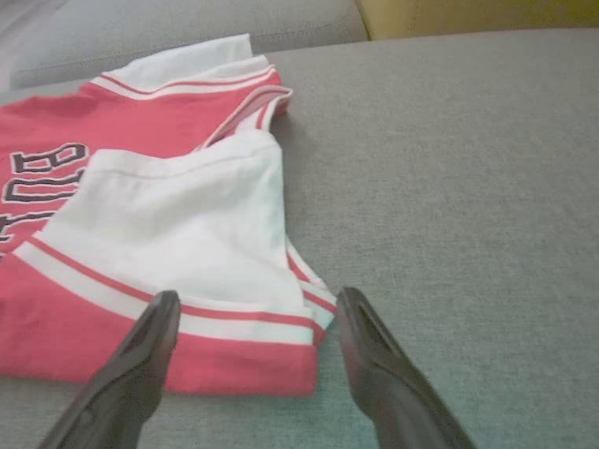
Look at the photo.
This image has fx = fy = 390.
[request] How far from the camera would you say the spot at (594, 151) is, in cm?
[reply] 24.7cm.
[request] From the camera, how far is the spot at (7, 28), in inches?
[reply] 78.4in.
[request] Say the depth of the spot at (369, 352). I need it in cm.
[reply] 8.5cm.
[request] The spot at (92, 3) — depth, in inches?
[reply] 25.8in.
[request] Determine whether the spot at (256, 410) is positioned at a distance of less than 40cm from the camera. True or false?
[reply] True.
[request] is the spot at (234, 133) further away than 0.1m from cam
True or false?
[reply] True.
